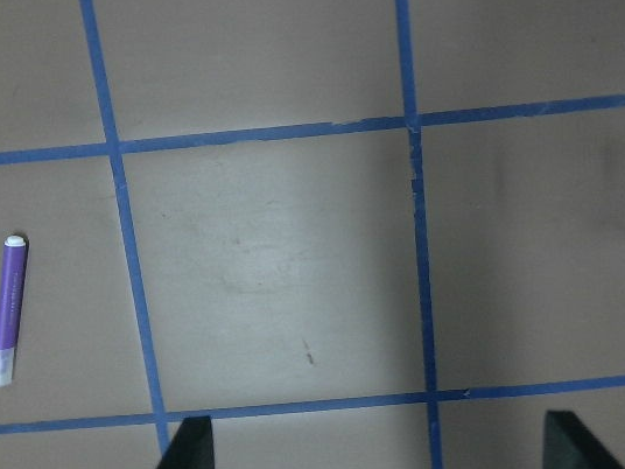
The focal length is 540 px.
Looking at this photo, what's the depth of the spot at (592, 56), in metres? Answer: roughly 0.41m
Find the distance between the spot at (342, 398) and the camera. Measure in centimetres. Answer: roughly 48cm
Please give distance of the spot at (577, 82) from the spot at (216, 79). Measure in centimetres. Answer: roughly 28cm
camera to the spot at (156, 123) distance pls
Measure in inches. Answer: roughly 17in
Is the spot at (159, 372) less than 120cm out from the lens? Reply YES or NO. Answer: YES
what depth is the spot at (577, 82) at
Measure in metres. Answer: roughly 0.41m
